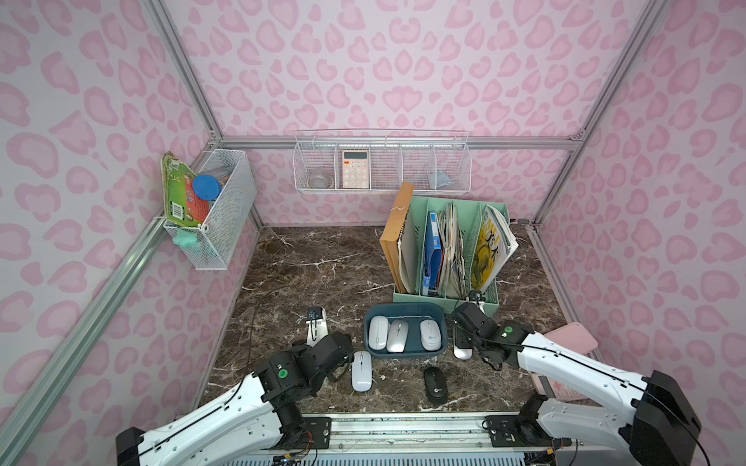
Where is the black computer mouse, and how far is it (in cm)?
(436, 387), 79.7 cm
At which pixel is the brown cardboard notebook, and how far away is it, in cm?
(389, 243), 74.3 cm
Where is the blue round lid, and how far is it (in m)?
(206, 187), 0.761 m
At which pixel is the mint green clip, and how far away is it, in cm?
(184, 237), 64.2 cm
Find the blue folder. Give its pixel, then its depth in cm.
(433, 255), 86.9 cm
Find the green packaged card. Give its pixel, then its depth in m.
(183, 206), 0.706 m
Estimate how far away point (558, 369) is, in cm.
49.9
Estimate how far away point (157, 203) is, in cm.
65.9
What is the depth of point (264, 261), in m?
1.113
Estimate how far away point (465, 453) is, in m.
0.724
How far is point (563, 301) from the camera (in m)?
1.011
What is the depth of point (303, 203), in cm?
118.9
